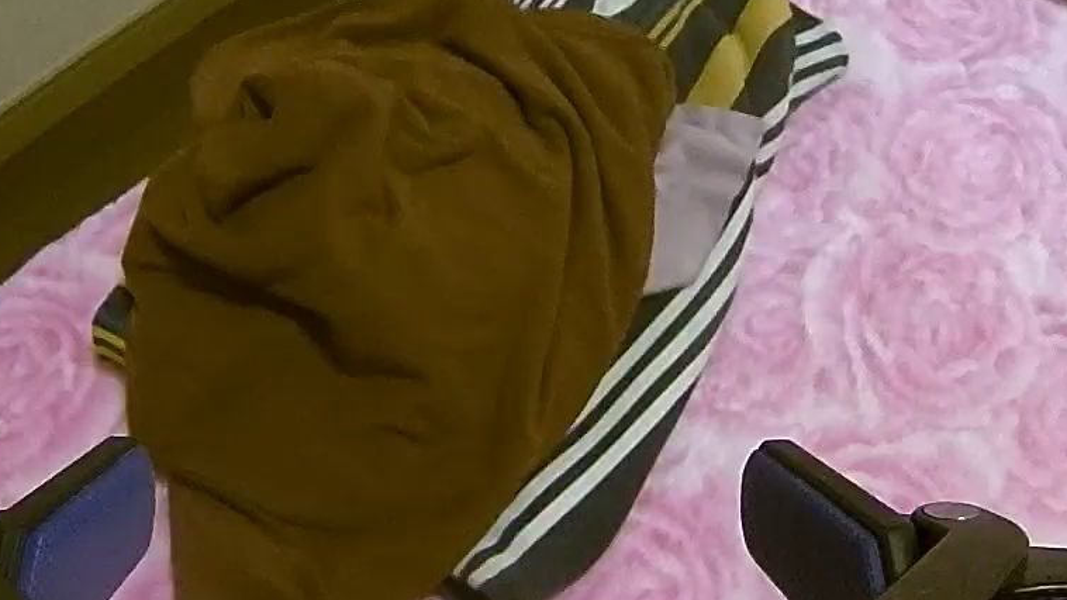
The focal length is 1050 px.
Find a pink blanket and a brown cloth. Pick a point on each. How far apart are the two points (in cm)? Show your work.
Pink blanket: pixel (1050, 273), depth ≈ 50.3 cm
Brown cloth: pixel (384, 268), depth ≈ 48.0 cm
Gap in the image plane ≈ 35.9 cm
Depth gap = 50.3 − 48.0 = 2.3 cm
Straight-line distance = √(gap in the image plane² + depth gap²) = √(35.9² + 2.3²) = 36.0 cm
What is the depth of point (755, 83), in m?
0.600
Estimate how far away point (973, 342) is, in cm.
48.6
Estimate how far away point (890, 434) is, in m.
0.465
